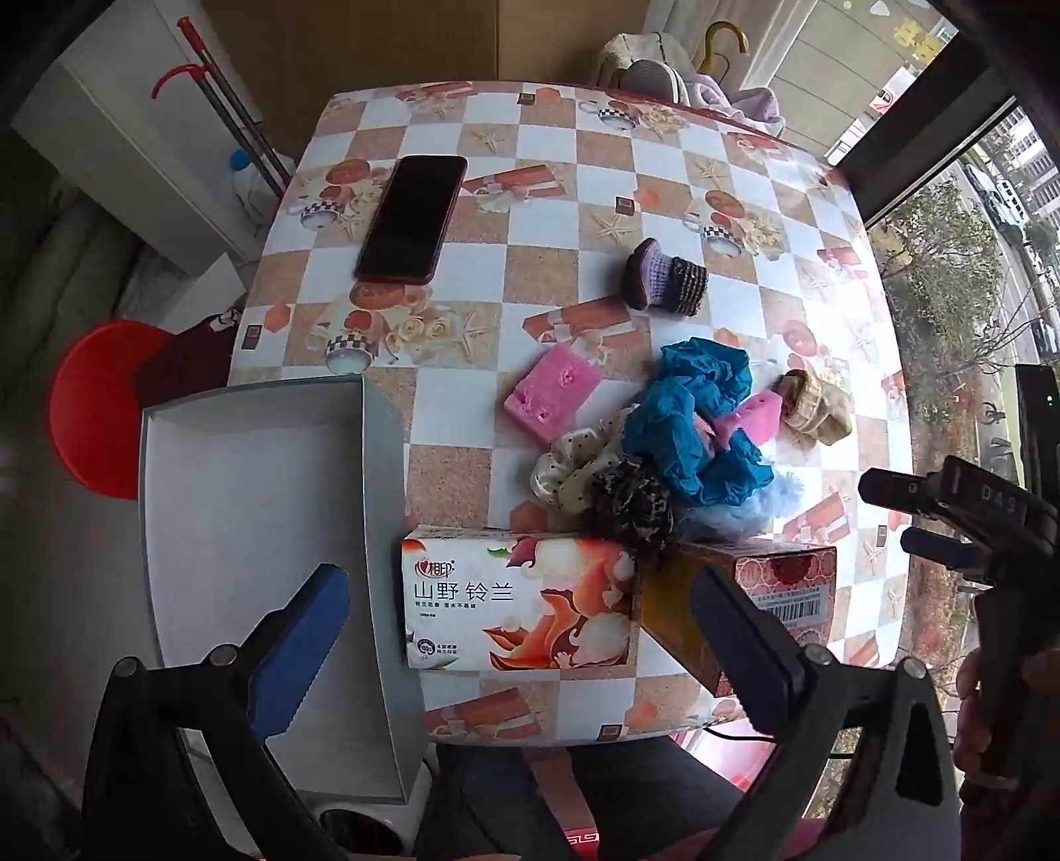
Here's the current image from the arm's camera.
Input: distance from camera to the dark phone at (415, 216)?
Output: Around 33.6 centimeters.
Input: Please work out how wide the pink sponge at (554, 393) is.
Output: Around 4.8 centimeters.
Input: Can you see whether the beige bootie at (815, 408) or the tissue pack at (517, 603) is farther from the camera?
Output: The beige bootie.
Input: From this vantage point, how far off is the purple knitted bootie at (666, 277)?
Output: Around 30.4 centimeters.
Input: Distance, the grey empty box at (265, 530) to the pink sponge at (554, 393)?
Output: Around 27.5 centimeters.
